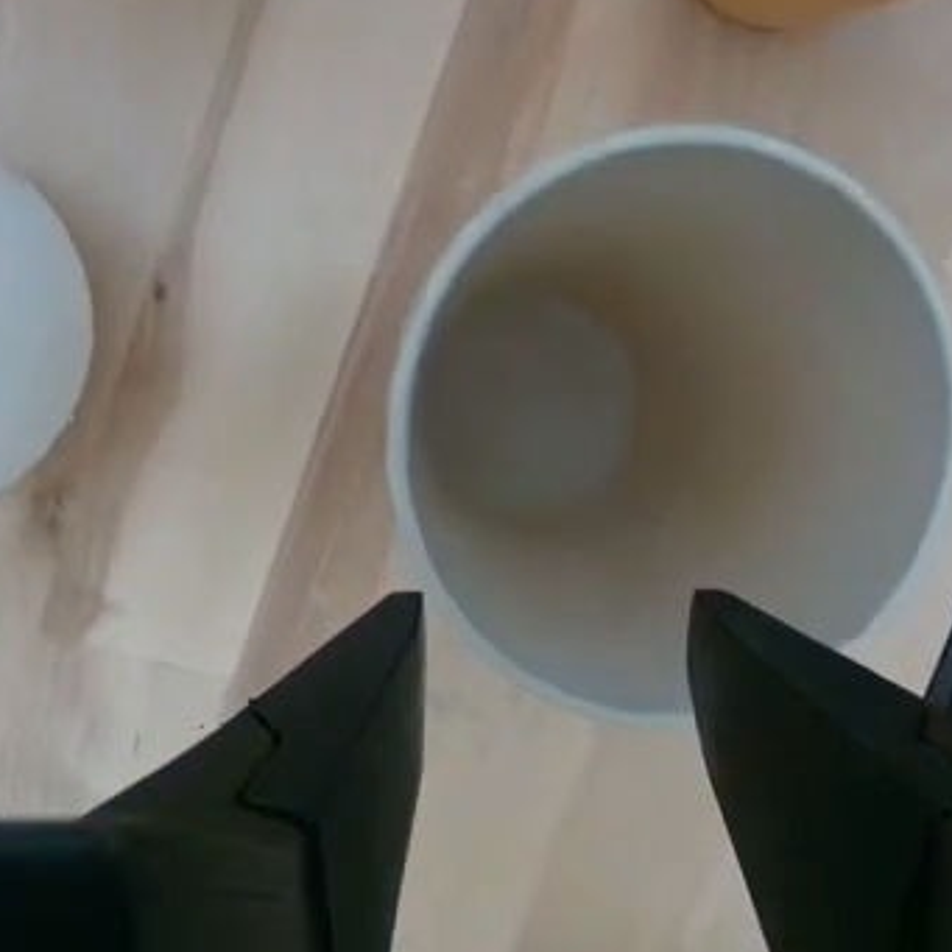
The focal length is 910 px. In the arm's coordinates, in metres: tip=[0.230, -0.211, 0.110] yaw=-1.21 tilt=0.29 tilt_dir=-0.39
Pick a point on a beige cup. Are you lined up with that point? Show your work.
Beige cup: pixel (674, 389)
Going straight down, the gripper lands at: (497, 569)
Error right in the image ≈ 0.055 m
Error up in the image ≈ 0.026 m
Image right, in the arm's axes = (cos(yaw), sin(yaw)) = (cos(-1.21), sin(-1.21)) = (0.353, -0.936)
Image up, in the arm's axes = (-sin(yaw), cos(yaw)) = (0.936, 0.353)
Move = error right × image right + error up × image up = 0.055 × (0.353, -0.936) + 0.026 × (0.936, 0.353) = (0.044, -0.042) m
Goal = tip + move = (0.230, -0.211) + (0.044, -0.042) = (0.274, -0.253) m
Length of the move = √(0.044² + (-0.042)²) = 0.061 m
Lined up (within 0.02 m)? 0.061 ≥ 0.02, so no
